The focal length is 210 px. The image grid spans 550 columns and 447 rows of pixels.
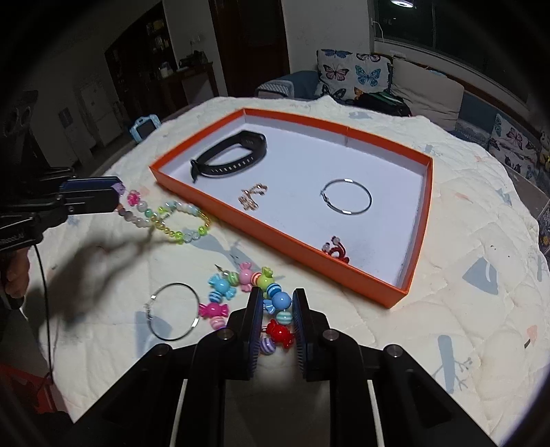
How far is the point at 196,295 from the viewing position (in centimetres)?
14.9

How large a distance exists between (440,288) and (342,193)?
0.129 metres

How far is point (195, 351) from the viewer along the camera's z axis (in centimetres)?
6.5

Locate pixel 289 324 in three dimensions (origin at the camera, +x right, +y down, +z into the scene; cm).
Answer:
(0.8, 5.3, 12.1)

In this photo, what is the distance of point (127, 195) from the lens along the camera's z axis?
249 millimetres

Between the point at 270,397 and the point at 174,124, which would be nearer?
the point at 270,397

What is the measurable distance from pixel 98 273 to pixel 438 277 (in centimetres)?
33.2

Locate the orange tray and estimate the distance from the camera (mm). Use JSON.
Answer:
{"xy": [402, 292], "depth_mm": 106}

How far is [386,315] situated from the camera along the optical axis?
12.5cm

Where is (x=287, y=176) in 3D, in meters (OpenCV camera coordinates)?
(0.012, -0.067, 0.223)

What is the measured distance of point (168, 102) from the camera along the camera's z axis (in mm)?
1656

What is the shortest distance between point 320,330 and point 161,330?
120 millimetres

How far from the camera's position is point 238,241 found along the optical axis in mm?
180

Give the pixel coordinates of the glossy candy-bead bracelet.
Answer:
[241, 292]

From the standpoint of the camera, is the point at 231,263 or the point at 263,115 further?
the point at 263,115

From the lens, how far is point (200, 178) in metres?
0.241

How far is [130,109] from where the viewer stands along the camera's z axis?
289.2 cm

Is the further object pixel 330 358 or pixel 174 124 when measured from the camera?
pixel 174 124

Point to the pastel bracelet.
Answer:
[172,220]

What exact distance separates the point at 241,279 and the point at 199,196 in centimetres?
8.7
